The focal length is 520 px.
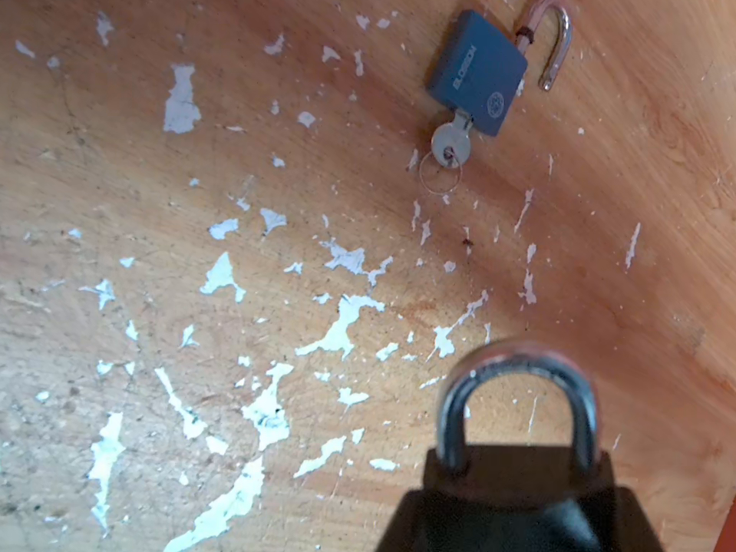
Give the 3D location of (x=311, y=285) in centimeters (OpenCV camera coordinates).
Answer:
(-1.9, 0.3, 21.3)

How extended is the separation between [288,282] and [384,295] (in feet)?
0.137

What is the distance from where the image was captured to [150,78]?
0.171 m

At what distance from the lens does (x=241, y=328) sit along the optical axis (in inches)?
8.13

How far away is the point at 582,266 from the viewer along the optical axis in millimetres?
282

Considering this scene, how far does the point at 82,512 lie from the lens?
203 millimetres

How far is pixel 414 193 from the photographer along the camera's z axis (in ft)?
0.723

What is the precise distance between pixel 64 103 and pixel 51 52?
0.040 ft

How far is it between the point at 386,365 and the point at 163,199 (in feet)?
0.356

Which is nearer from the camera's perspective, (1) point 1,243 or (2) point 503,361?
(2) point 503,361

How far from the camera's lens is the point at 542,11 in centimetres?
21.0

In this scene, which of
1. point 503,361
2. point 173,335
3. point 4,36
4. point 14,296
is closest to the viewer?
point 503,361

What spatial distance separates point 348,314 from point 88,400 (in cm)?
8.4

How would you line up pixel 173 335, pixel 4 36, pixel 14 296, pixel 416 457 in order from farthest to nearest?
1. pixel 416 457
2. pixel 173 335
3. pixel 14 296
4. pixel 4 36

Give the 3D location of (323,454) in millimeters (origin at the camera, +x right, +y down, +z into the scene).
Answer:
(-15, 69, 238)

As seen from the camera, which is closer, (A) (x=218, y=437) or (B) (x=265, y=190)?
(B) (x=265, y=190)

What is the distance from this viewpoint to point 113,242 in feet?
0.595

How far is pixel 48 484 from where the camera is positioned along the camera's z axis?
0.644 ft

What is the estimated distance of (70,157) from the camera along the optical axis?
0.170 meters

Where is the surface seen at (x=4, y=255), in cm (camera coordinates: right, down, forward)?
(-9.3, -0.7, 17.2)

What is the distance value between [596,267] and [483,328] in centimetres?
8.7

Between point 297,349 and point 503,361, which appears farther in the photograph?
point 297,349

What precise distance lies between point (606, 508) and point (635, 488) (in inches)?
14.43
